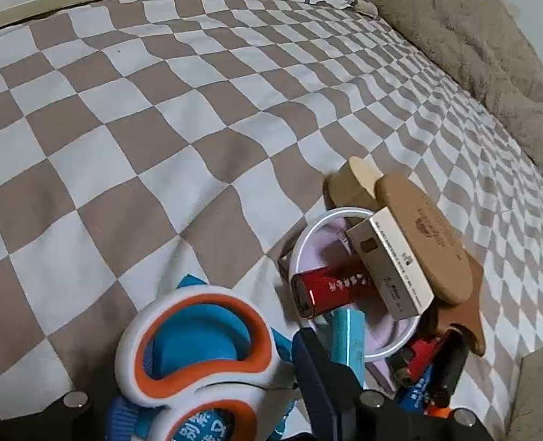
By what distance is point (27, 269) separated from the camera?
104 millimetres

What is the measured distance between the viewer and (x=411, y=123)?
1.145 feet

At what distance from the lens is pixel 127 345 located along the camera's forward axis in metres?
0.075

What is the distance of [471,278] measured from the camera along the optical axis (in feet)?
0.646

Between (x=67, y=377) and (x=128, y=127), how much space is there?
135mm

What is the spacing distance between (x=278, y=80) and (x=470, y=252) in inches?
8.97

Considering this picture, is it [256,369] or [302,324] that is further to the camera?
[302,324]

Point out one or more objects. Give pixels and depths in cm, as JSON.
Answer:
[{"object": "wooden brush", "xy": [427, 239], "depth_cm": 18.0}, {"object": "small box", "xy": [389, 260], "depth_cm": 15.2}, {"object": "round white cup", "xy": [381, 336], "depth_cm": 16.0}, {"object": "checked bed", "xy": [63, 154], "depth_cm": 14.1}]

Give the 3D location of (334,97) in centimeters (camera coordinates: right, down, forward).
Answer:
(6.3, -11.8, 29.6)

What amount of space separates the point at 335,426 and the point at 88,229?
0.398ft

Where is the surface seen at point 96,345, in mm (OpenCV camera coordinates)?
(-64, 46, 102)

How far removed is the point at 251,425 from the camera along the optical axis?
89mm

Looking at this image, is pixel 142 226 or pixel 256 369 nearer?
pixel 256 369

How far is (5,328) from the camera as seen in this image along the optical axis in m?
0.087

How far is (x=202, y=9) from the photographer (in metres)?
0.305

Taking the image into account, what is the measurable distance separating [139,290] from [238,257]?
49 mm

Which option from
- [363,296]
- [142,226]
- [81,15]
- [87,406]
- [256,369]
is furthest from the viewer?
[81,15]

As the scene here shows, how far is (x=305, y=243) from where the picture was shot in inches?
6.60
